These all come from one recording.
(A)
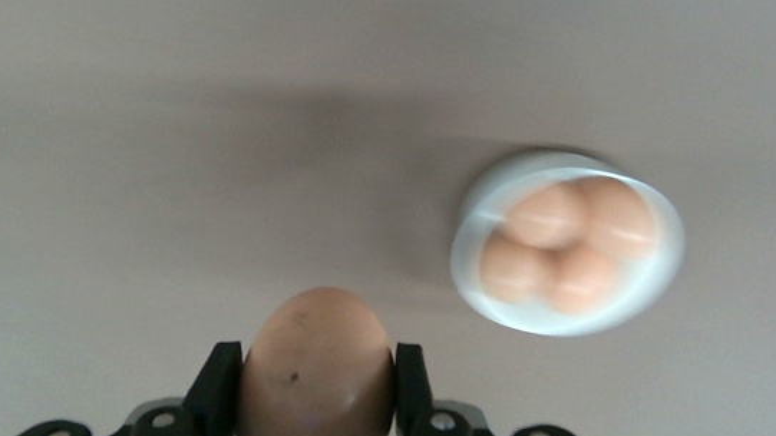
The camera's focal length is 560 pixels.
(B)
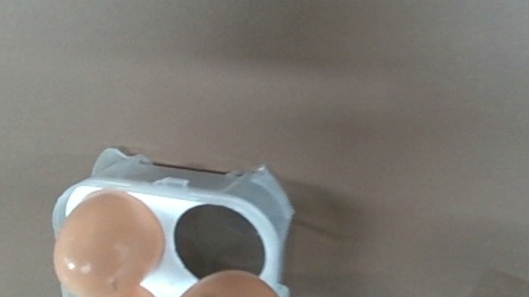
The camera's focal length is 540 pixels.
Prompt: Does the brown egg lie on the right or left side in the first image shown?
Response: Right.

